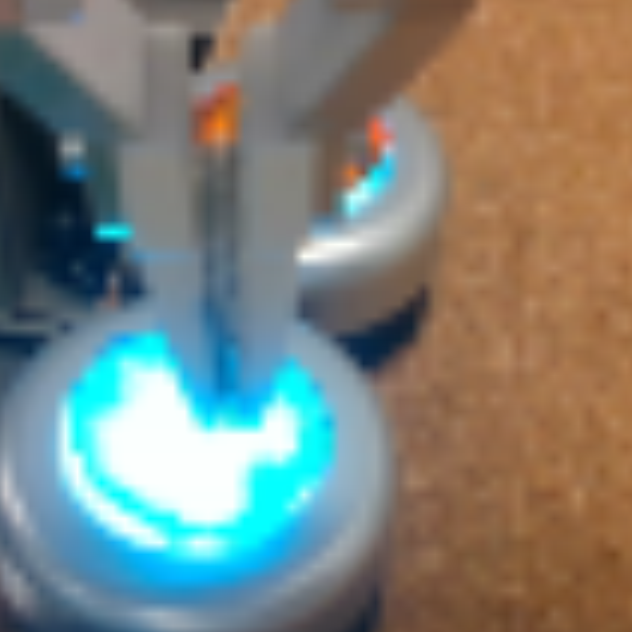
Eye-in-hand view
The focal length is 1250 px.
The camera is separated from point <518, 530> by 23.7 cm.
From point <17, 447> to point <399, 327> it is 10.0 cm.
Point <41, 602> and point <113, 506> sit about 2.0 cm from each other.
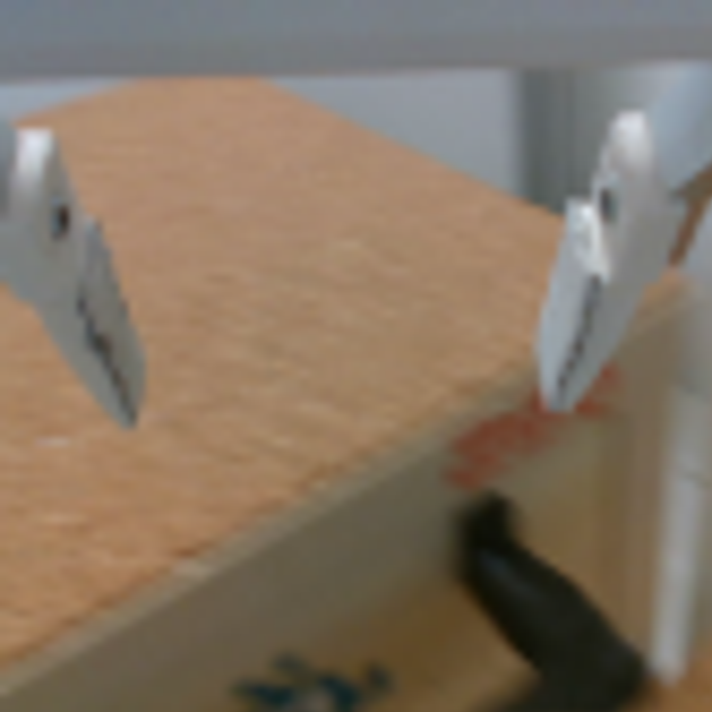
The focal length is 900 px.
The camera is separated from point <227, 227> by 40.8 cm.
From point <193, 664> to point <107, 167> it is 28.9 cm.
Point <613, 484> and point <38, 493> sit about 20.4 cm from each other.
